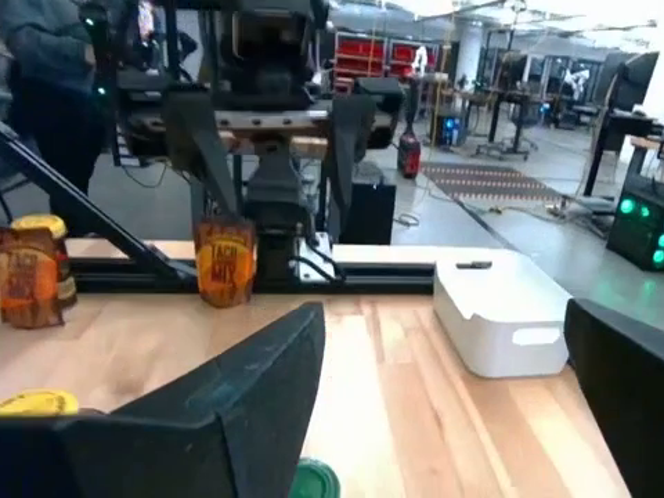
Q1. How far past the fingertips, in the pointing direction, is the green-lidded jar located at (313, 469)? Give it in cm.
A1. 9.1 cm

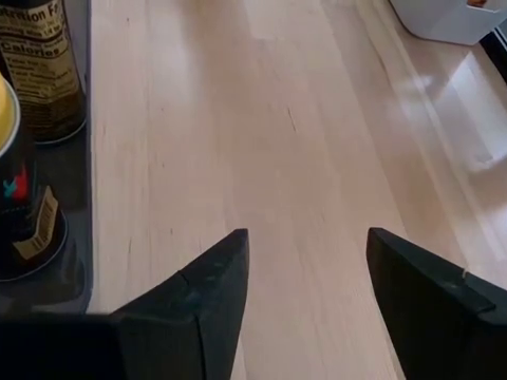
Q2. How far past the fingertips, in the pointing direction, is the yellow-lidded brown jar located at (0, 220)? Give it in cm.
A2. 1.1 cm

